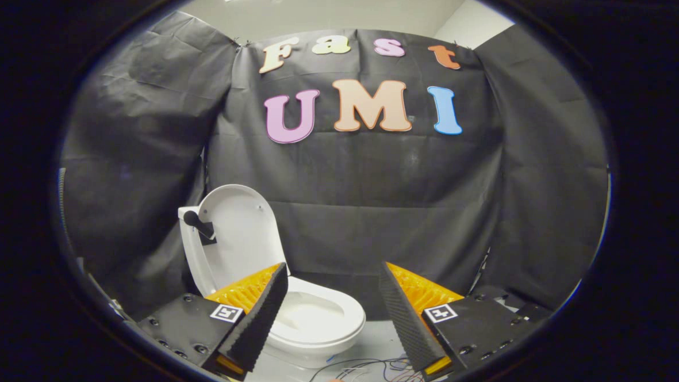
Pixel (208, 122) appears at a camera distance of 0.783 meters.
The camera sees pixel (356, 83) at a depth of 0.744 meters.
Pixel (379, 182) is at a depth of 0.805 meters.
